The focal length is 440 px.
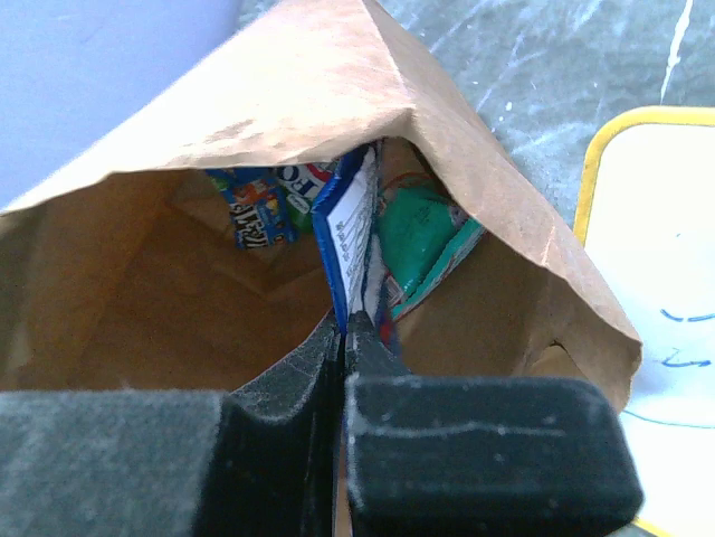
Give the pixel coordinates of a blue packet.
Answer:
[349, 228]

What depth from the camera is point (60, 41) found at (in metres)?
0.460

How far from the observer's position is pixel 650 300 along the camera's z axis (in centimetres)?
18.8

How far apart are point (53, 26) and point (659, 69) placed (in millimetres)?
558

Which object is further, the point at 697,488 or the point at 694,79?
the point at 694,79

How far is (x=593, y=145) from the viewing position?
0.174 meters

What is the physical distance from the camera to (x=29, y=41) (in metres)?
0.442

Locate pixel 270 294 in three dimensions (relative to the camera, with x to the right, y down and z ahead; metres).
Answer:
(-0.092, 0.028, 0.425)

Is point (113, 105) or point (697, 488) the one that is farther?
point (113, 105)

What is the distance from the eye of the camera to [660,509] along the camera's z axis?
8.75 inches

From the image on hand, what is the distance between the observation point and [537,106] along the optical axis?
32.9cm

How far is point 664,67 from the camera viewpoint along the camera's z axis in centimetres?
28.6

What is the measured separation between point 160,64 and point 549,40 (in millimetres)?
448

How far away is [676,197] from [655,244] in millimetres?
21

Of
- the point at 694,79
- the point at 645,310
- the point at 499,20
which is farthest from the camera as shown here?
the point at 499,20

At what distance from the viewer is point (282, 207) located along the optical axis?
1.329 feet

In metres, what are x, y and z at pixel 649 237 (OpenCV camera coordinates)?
(0.117, -0.011, 0.179)

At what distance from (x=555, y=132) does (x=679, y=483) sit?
23.0 centimetres
